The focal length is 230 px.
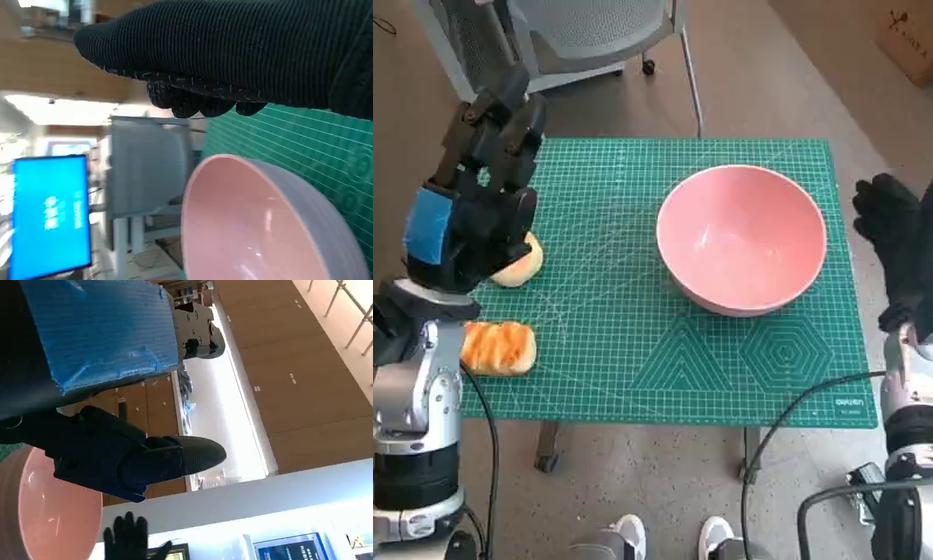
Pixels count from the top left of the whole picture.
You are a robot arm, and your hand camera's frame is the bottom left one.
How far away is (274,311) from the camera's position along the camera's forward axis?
8.189ft

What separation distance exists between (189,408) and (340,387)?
138.1cm

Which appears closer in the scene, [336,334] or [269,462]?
[269,462]

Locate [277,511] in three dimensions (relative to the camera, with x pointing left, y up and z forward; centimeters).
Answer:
(-37.3, -37.5, 93.8)

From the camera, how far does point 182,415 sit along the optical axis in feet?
7.234

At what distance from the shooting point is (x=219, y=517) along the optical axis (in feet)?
3.217

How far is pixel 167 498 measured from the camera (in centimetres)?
108.2

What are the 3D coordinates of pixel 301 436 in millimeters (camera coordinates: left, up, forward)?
(-883, -129, 1764)

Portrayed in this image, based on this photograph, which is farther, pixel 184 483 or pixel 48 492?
pixel 184 483

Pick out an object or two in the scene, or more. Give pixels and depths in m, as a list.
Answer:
- bowl (51, 509): 0.298 m

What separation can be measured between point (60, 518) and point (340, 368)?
2.340 meters

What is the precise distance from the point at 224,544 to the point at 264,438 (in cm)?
100.7

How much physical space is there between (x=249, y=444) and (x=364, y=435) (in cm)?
86.3

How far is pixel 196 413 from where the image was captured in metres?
2.430

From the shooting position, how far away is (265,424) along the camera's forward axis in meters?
1.877

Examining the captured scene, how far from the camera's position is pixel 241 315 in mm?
2570

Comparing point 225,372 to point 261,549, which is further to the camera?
point 225,372

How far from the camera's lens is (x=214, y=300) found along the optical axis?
9.847 ft
